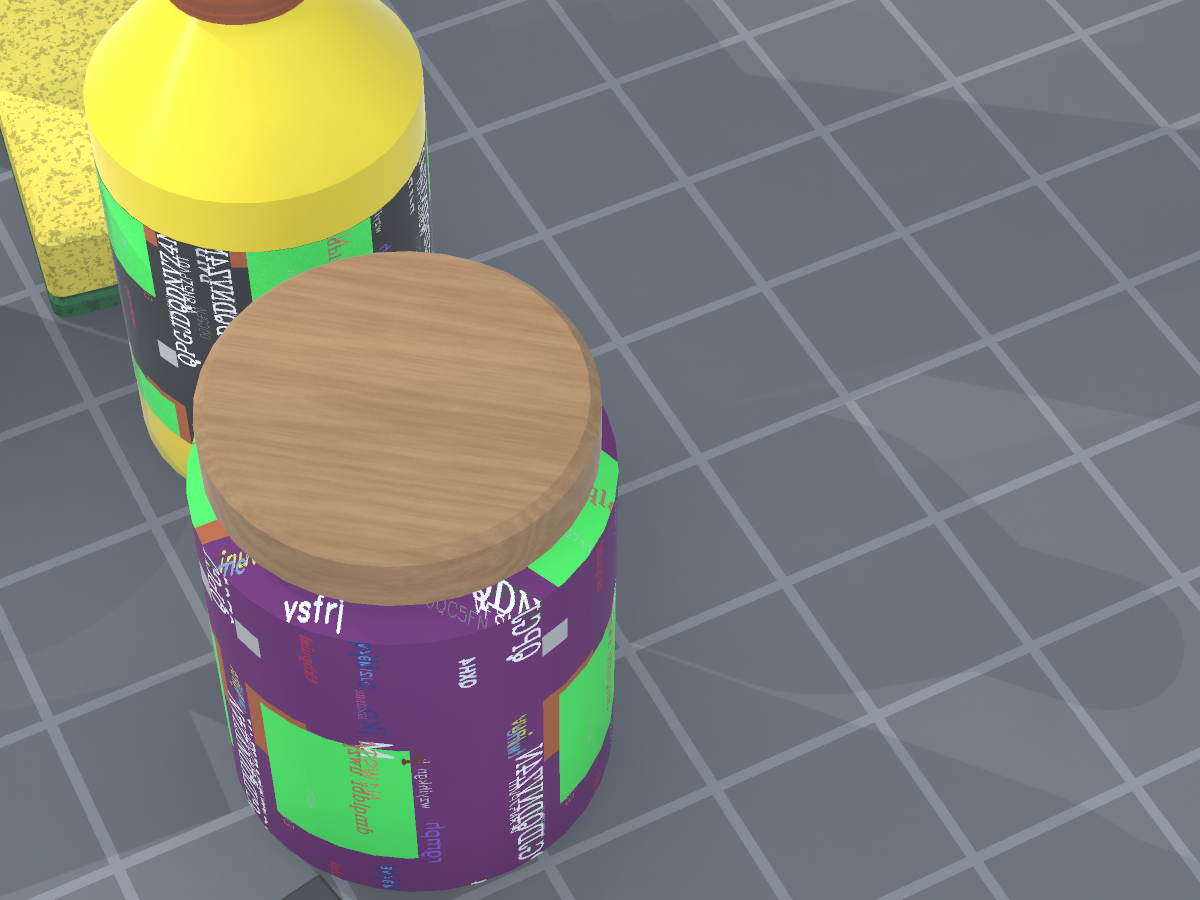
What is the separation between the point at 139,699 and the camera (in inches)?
22.04

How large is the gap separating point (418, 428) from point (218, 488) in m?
0.035

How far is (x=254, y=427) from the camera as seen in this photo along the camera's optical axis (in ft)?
1.523

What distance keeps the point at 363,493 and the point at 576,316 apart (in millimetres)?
177

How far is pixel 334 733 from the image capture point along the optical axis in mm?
486

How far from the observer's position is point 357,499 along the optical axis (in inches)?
17.90

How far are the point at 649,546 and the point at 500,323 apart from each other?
0.118 metres

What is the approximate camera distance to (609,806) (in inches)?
21.46

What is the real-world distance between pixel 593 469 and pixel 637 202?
189mm

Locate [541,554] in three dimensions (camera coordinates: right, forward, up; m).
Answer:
(-0.010, 0.464, -0.018)

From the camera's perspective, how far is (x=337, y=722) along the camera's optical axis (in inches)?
19.01

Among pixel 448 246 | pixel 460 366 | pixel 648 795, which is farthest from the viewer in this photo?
pixel 448 246

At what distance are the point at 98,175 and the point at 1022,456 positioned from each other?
208 millimetres

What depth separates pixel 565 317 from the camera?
482mm

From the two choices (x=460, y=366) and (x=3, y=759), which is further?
(x=3, y=759)

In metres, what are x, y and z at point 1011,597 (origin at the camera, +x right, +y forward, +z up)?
(0.086, 0.578, -0.031)

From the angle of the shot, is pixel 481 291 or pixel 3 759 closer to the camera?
pixel 481 291

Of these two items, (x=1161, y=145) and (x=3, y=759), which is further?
(x=1161, y=145)

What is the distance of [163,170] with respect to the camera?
1.700 feet

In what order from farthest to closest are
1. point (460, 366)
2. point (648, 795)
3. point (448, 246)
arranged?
point (448, 246)
point (648, 795)
point (460, 366)

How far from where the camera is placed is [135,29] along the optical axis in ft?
1.715

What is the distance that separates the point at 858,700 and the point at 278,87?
0.560 feet

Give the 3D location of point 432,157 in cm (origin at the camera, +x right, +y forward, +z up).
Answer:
(-4.0, 65.7, 7.0)
